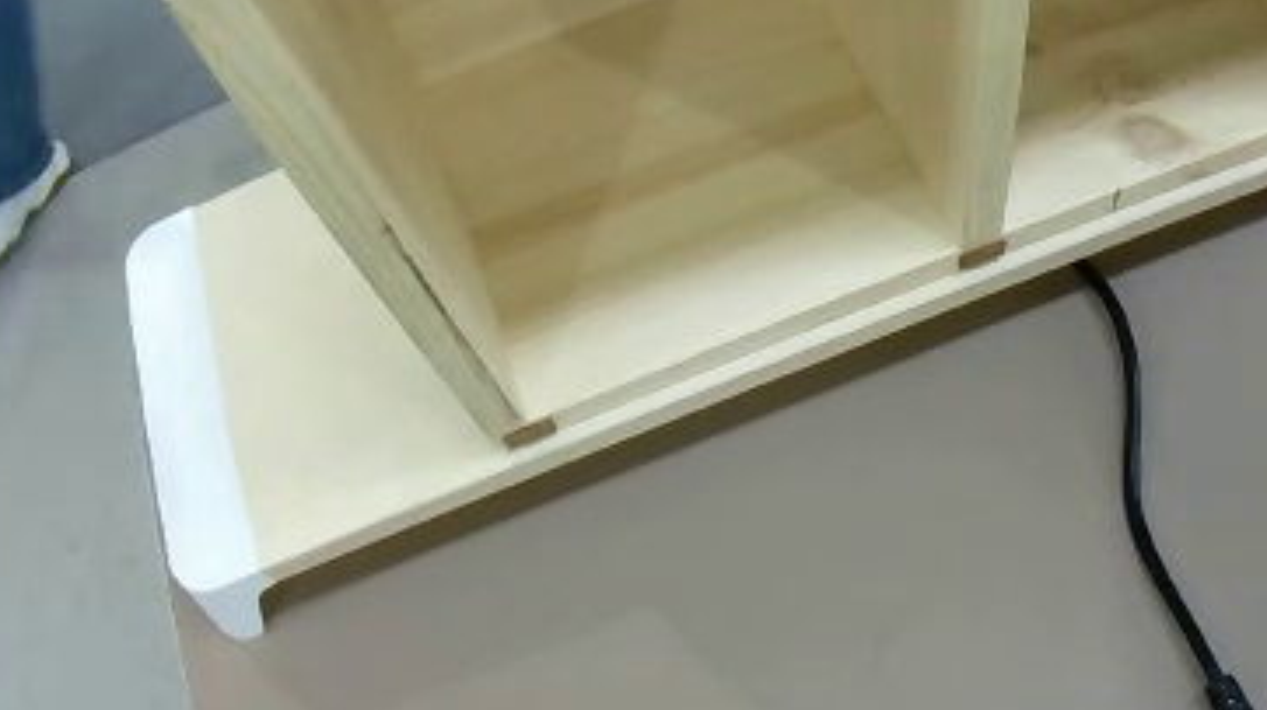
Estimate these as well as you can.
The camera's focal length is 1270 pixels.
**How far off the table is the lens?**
Approx. 0.501 metres

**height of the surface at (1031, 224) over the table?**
Approx. 0.066 metres

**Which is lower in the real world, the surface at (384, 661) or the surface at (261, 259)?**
The surface at (384, 661)

